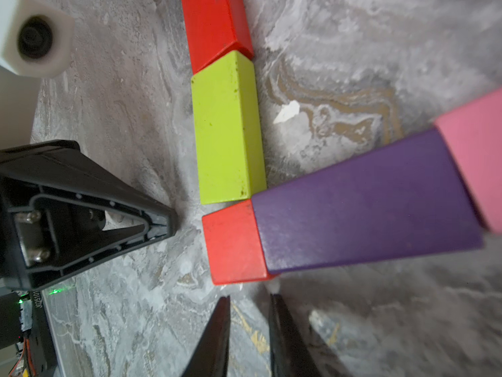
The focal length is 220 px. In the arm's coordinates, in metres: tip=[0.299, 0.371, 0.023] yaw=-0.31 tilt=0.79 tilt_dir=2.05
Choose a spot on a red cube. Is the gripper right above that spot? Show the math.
Red cube: pixel (234, 242)
Where the gripper would land: (264, 302)
Offset right in the image ≈ -0.005 m
Offset up in the image ≈ 0.027 m
Image right, in the arm's axes = (cos(yaw), sin(yaw)) = (cos(-0.31), sin(-0.31)) = (0.952, -0.305)
Image up, in the arm's axes = (-sin(yaw), cos(yaw)) = (0.305, 0.952)
Move = offset right × image right + offset up × image up = -0.005 × (0.952, -0.305) + 0.027 × (0.305, 0.952) = (0.003, 0.027) m
New position = tip + move = (0.299, 0.371) + (0.003, 0.027) = (0.302, 0.398) m
Distance to move = √(0.003² + 0.027²) = 0.027 m
Lined up (within 0.02 m)? 0.027 ≥ 0.02, so no
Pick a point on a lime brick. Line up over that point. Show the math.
Lime brick: pixel (227, 129)
Where the gripper would land: (264, 302)
Offset right in the image ≈ -0.008 m
Offset up in the image ≈ 0.071 m
Image right, in the arm's axes = (cos(yaw), sin(yaw)) = (cos(-0.31), sin(-0.31)) = (0.952, -0.305)
Image up, in the arm's axes = (-sin(yaw), cos(yaw)) = (0.305, 0.952)
Move = offset right × image right + offset up × image up = -0.008 × (0.952, -0.305) + 0.071 × (0.305, 0.952) = (0.014, 0.070) m
New position = tip + move = (0.299, 0.371) + (0.014, 0.070) = (0.313, 0.441) m
Distance to move = √(0.014² + 0.070²) = 0.071 m
Lined up before the move (within 0.02 m)? 0.071 ≥ 0.02, so no
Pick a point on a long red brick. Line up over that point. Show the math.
Long red brick: pixel (213, 22)
Where the gripper would land: (264, 302)
Offset right in the image ≈ -0.016 m
Offset up in the image ≈ 0.119 m
Image right, in the arm's axes = (cos(yaw), sin(yaw)) = (cos(-0.31), sin(-0.31)) = (0.952, -0.305)
Image up, in the arm's axes = (-sin(yaw), cos(yaw)) = (0.305, 0.952)
Move = offset right × image right + offset up × image up = -0.016 × (0.952, -0.305) + 0.119 × (0.305, 0.952) = (0.021, 0.118) m
New position = tip + move = (0.299, 0.371) + (0.021, 0.118) = (0.320, 0.489) m
Distance to move = √(0.021² + 0.118²) = 0.120 m
Lined up before the move (within 0.02 m)? 0.120 ≥ 0.02, so no
